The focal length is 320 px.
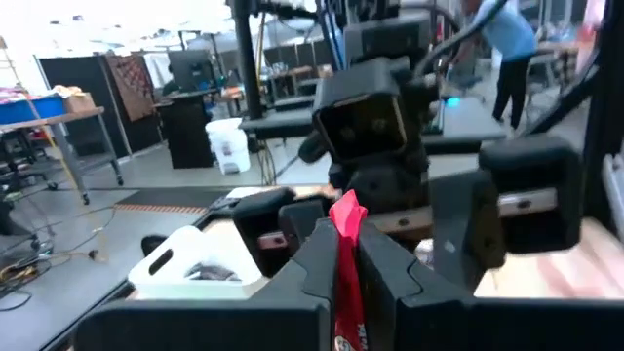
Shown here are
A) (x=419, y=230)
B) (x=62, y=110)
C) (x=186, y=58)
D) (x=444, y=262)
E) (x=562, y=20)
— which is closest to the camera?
(x=444, y=262)

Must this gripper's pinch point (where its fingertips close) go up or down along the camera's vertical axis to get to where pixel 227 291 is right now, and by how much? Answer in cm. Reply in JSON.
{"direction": "down", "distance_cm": 11.4}

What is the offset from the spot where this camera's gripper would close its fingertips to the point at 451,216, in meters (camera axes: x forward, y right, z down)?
(0.040, 0.055, -0.001)

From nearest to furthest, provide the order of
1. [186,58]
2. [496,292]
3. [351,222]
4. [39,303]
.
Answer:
[351,222]
[496,292]
[39,303]
[186,58]

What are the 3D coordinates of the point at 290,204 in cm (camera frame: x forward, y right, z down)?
(19.6, -1.5, 1.6)

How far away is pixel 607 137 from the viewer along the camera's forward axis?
0.480m

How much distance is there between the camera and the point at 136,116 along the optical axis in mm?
4927

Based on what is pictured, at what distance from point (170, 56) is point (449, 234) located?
16.533ft

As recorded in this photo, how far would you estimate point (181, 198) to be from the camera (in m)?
3.468

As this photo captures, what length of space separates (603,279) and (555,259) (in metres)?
0.054

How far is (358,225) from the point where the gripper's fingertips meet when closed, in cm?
1.1

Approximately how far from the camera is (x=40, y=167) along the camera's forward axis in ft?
13.525

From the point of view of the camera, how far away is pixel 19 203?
142.77 inches

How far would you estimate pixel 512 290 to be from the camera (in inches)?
15.68

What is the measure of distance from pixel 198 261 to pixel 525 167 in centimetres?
50.0

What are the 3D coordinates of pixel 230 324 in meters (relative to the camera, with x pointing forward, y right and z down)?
(0.036, -0.010, 0.016)

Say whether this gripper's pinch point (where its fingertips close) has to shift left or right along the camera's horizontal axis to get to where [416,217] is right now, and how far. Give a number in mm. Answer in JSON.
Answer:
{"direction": "right", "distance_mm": 47}

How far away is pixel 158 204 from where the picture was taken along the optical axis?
3.363 meters

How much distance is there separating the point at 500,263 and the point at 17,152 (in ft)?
18.363

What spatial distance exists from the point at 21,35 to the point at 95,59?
2.506 feet

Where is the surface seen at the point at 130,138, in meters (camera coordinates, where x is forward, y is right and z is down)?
(4.914, -2.892, -0.615)

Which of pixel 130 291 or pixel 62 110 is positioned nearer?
pixel 130 291

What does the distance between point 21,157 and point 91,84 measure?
1300 millimetres

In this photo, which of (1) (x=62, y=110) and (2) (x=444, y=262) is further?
(1) (x=62, y=110)

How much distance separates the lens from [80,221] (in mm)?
3191

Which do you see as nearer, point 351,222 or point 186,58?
point 351,222

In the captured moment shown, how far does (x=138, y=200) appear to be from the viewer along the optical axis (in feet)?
11.708
